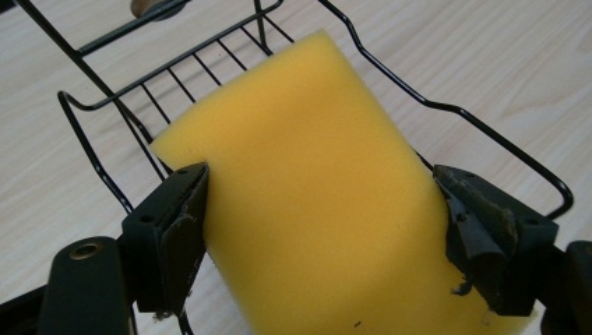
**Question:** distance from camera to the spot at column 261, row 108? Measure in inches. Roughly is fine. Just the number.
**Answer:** 4

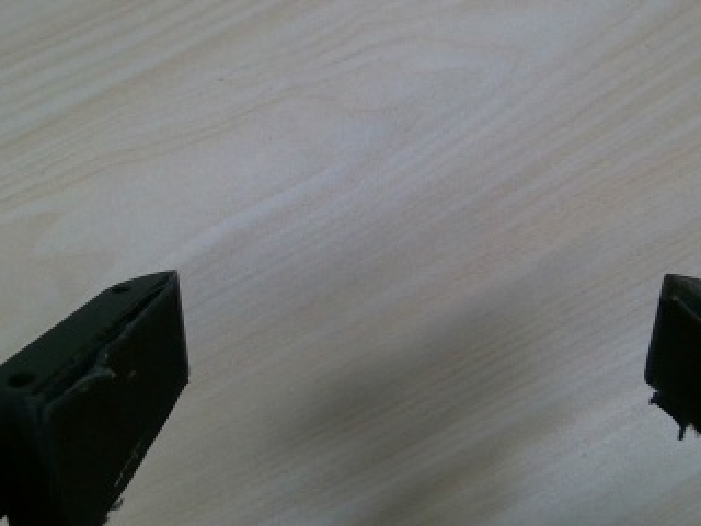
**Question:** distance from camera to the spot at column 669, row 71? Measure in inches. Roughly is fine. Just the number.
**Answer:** 6

